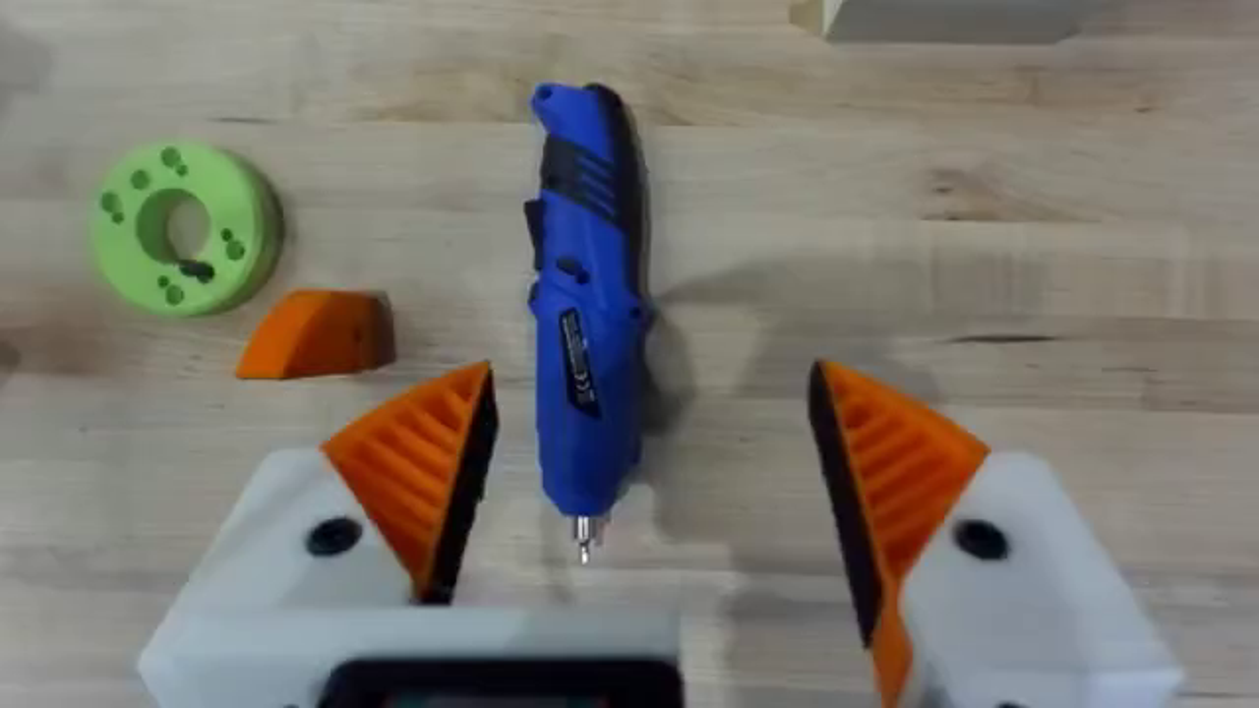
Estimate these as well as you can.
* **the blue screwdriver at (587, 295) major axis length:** 8.6in
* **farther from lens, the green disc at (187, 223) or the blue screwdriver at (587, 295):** The green disc
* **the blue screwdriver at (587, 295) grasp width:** 2.2in
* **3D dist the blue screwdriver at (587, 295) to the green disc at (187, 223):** 8.7in
